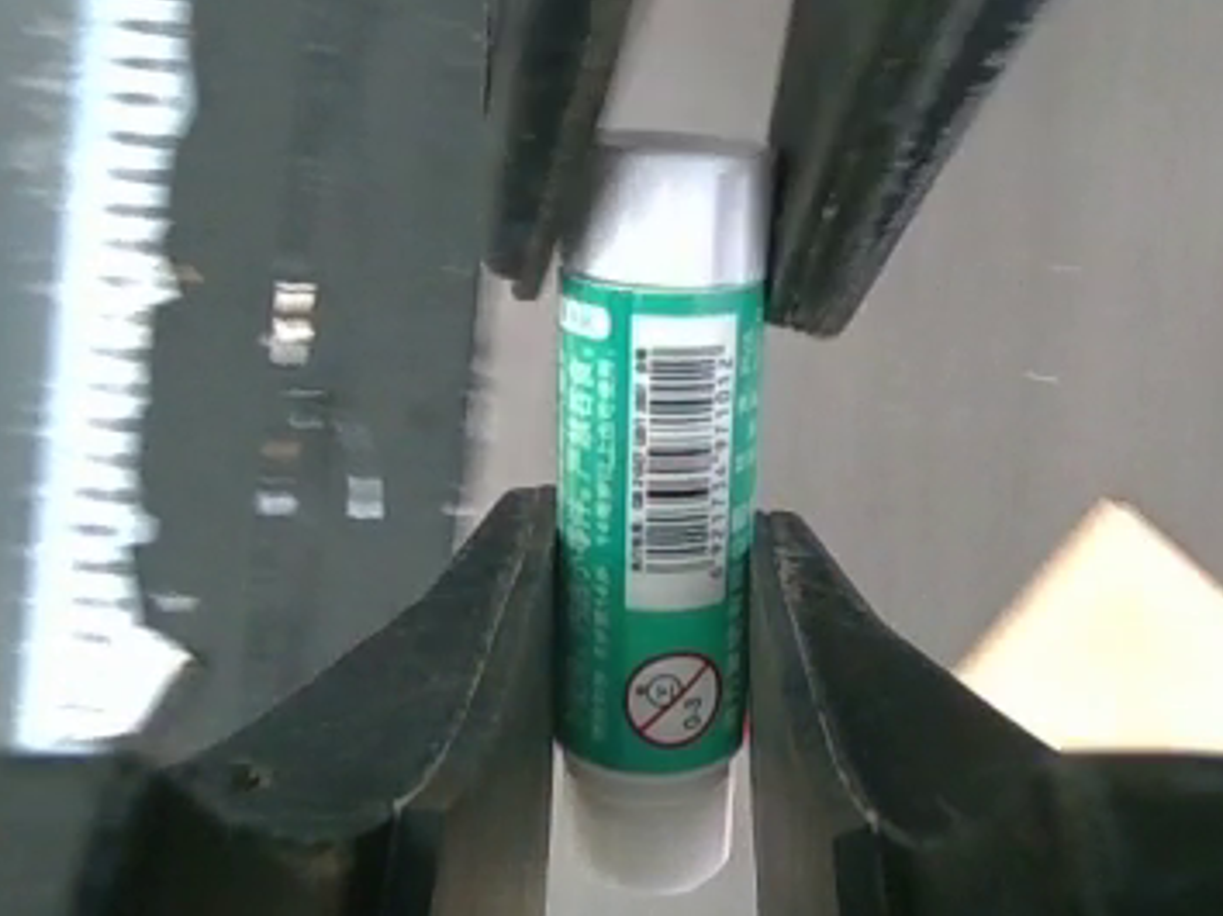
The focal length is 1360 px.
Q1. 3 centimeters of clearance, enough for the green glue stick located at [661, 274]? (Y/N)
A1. Y.

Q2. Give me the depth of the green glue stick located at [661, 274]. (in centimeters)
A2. 11.5

